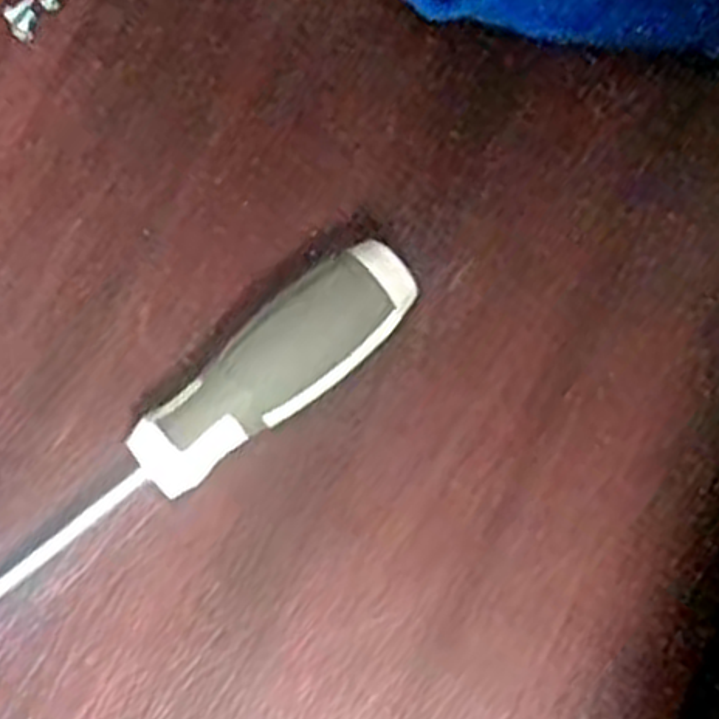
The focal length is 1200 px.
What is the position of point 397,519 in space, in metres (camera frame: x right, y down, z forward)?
(0.010, 0.043, 0.324)

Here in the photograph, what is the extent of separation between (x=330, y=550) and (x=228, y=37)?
160 mm

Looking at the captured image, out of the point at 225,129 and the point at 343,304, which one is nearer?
the point at 343,304

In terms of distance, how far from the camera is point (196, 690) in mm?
315

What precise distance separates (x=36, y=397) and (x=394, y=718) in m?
0.133

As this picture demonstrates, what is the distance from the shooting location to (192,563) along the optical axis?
1.058ft

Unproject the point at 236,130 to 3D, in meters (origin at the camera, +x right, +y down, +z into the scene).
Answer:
(-0.037, -0.069, 0.359)

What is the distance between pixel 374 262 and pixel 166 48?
10.3 centimetres

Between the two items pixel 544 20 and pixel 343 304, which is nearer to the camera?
pixel 343 304

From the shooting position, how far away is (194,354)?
0.338 meters

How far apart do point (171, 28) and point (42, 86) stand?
0.043m

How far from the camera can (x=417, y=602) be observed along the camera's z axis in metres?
0.321

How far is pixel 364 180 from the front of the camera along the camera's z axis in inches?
14.00

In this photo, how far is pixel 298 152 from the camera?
0.359 meters

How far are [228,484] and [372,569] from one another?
0.149 feet

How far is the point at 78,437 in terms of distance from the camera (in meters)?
0.332

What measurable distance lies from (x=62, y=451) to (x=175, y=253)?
2.60 inches

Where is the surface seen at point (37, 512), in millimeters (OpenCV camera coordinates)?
(-89, 42, 326)

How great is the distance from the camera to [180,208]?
0.351 m

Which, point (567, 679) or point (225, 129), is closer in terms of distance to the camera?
point (567, 679)

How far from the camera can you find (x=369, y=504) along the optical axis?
0.325m
